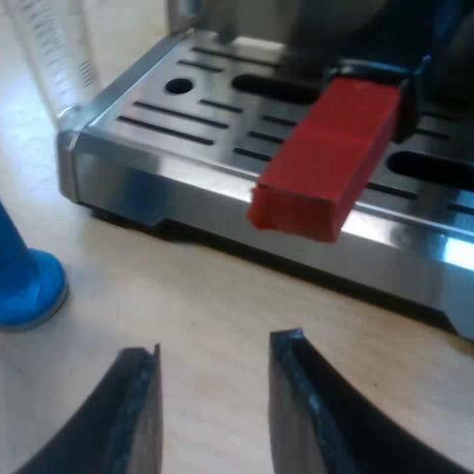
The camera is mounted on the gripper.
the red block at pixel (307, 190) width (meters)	0.02
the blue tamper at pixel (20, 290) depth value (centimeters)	32
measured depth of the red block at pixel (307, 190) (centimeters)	14
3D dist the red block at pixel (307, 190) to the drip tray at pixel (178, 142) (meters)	0.20
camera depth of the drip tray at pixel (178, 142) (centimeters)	33
